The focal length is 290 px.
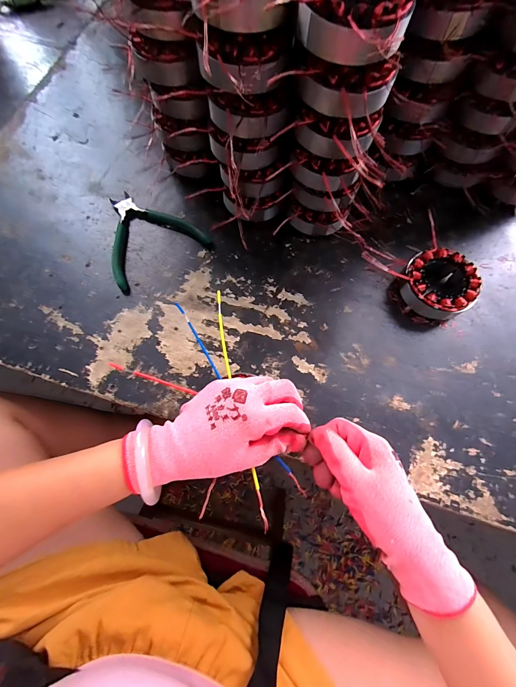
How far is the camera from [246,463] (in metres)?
0.25

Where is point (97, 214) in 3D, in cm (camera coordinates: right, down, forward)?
(-22.3, -18.0, 41.1)

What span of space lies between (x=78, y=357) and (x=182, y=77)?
0.33 metres

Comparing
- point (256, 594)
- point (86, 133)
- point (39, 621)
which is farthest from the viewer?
point (86, 133)

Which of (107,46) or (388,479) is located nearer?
(388,479)

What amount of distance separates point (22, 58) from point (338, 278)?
0.65m

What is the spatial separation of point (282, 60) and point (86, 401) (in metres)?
0.96

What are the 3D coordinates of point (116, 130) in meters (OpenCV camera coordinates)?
(-0.222, -0.335, 0.462)

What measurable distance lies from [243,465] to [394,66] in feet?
1.20

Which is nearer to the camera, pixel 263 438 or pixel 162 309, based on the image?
pixel 263 438

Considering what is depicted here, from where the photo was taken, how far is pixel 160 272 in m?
0.39

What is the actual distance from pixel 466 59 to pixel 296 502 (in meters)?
0.90

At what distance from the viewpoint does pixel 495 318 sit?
1.256 ft

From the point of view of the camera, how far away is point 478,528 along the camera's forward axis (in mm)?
811

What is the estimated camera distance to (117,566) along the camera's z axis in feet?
1.22

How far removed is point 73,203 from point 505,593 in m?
1.28

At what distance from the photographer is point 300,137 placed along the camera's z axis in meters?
0.31

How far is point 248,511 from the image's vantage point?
800 millimetres

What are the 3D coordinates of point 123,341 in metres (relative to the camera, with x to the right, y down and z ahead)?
(-0.161, -0.002, 0.352)

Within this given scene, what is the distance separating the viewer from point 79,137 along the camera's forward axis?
449 millimetres

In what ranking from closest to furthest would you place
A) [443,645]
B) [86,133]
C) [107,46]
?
[443,645], [86,133], [107,46]

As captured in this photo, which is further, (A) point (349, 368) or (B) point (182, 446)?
(A) point (349, 368)

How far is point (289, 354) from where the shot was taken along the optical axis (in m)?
0.36
